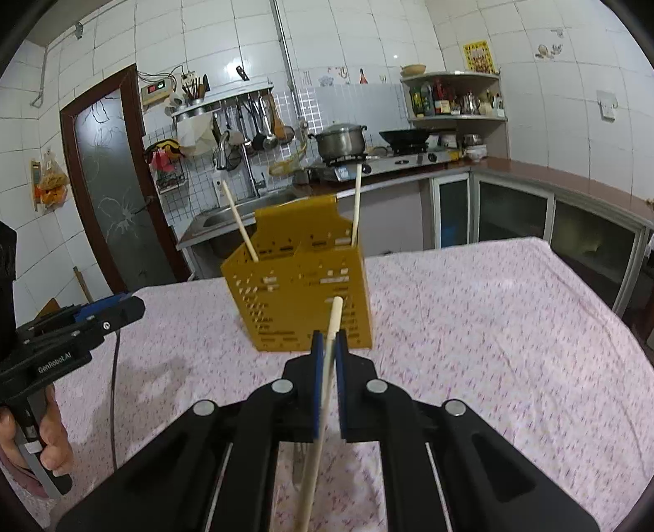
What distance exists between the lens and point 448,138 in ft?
5.029

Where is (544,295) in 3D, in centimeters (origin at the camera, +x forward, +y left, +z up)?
(26.8, -31.7, -4.1)

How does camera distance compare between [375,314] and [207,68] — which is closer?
[375,314]

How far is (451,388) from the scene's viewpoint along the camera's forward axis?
208 millimetres

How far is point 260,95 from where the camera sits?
1161 mm

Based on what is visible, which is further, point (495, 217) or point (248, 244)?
point (495, 217)

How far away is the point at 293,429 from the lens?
0.062 metres

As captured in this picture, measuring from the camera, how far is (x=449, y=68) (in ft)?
4.752

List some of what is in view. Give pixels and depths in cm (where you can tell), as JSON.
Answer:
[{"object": "single chopstick", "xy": [327, 371]}, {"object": "yellow caddy", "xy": [302, 297], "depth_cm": 26.5}]

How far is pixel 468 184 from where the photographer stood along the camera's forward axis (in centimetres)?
125.1

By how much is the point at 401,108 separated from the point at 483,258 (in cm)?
163.3

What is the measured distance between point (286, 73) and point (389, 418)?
1.693m

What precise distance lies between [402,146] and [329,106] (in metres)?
0.534

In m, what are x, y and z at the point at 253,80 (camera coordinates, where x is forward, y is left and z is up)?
(1.164, 0.433, 1.094)

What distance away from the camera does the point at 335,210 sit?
0.296m

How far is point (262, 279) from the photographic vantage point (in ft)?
0.863

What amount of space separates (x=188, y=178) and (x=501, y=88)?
2.159 m

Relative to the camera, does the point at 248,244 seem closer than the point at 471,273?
Yes
